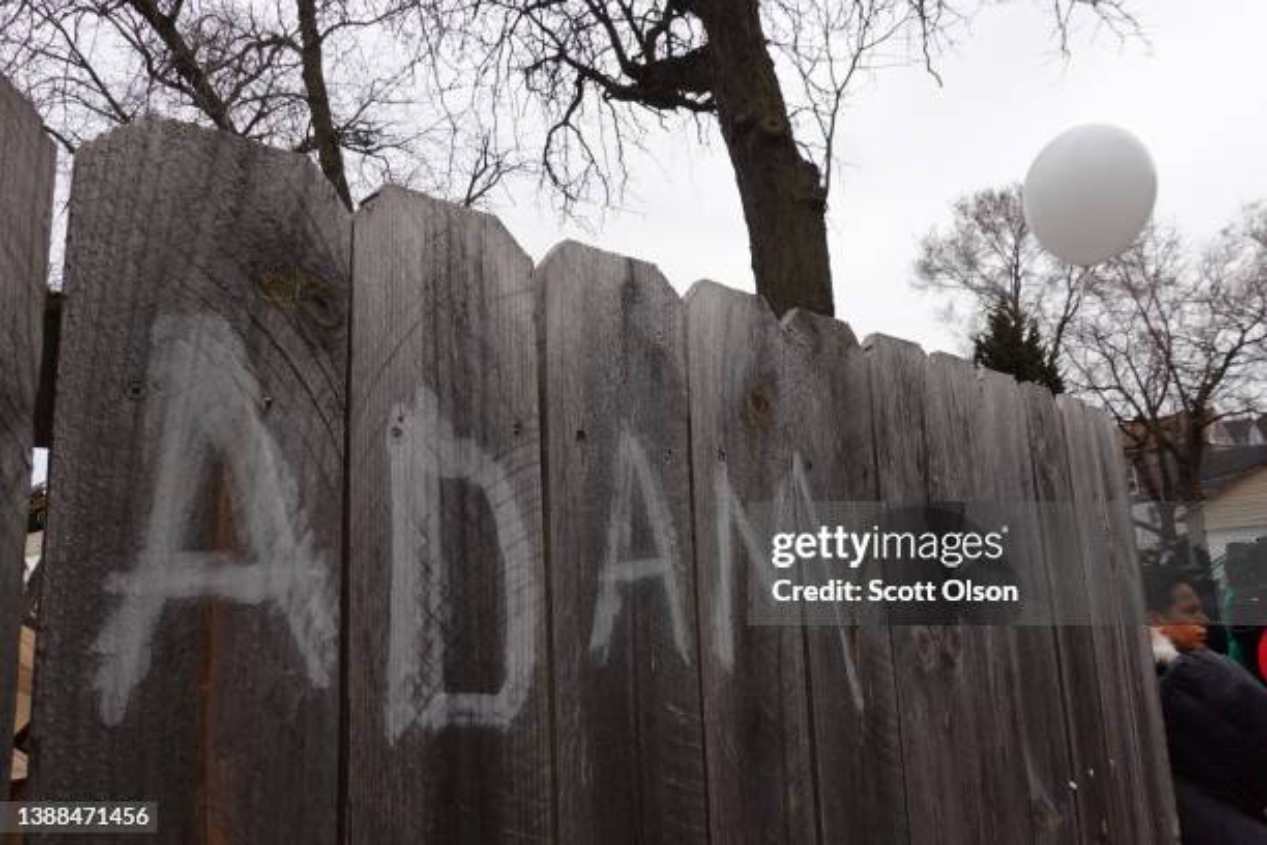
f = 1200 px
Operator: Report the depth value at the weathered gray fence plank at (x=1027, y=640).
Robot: That's 3.50 metres.
